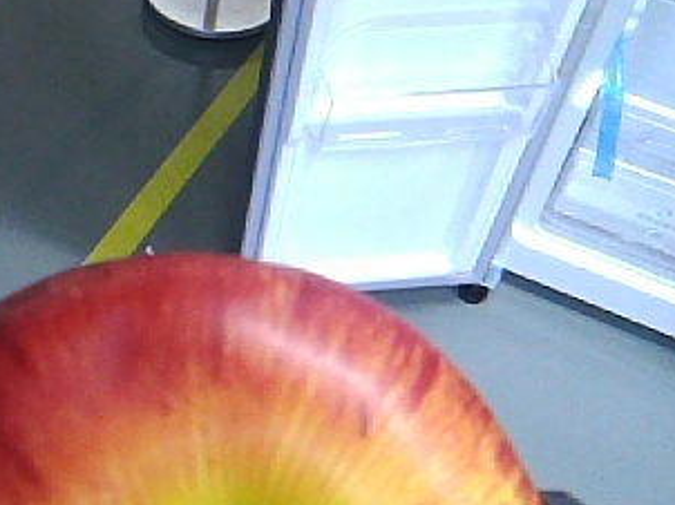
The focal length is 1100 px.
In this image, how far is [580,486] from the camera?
147.4 cm

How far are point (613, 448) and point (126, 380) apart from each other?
57.98 inches

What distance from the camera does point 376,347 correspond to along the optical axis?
4.07 inches

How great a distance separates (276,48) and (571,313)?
0.663m

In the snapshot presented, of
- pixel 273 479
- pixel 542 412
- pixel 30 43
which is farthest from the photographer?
pixel 30 43

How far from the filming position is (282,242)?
1.456 meters

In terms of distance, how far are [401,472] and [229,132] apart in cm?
176.0

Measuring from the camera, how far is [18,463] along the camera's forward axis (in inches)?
3.68

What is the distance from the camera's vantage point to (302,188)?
138.8 cm

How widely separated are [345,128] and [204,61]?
73.0 centimetres

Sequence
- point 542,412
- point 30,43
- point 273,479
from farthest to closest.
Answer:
point 30,43 → point 542,412 → point 273,479

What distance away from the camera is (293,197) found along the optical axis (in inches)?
54.83

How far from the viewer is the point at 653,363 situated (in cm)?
161.3

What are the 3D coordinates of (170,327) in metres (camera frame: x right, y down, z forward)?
(-0.015, 0.007, 0.097)

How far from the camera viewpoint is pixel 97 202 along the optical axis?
1.681 meters

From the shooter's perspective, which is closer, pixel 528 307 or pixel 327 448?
pixel 327 448

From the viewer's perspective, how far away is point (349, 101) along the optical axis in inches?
50.14

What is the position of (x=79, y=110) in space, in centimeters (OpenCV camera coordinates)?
(-43.0, -23.9, 182.2)

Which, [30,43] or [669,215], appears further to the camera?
[30,43]

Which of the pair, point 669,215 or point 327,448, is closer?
point 327,448

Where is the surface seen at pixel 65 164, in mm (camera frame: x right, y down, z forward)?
(-431, -142, 1730)

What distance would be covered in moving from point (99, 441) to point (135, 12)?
202.3 centimetres
